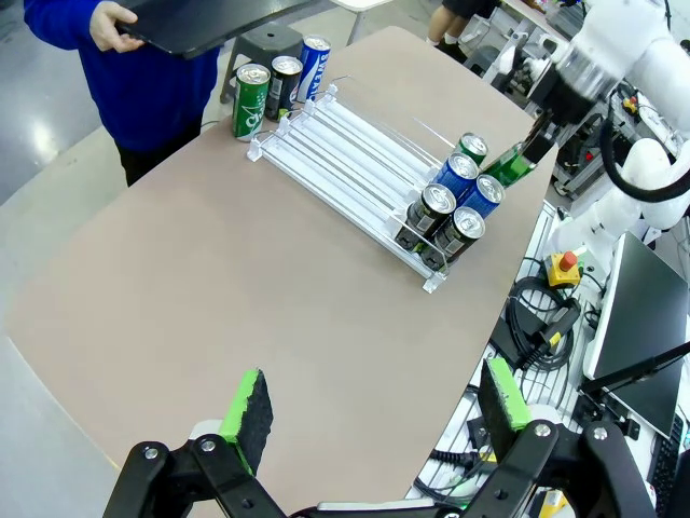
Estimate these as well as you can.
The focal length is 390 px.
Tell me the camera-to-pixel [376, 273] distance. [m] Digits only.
0.596
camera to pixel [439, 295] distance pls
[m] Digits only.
0.612
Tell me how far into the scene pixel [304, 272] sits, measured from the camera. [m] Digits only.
0.560
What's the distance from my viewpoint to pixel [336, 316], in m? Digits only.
0.546
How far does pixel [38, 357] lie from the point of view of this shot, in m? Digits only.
0.392
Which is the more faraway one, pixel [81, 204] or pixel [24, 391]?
pixel [81, 204]
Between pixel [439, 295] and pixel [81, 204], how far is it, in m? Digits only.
1.522
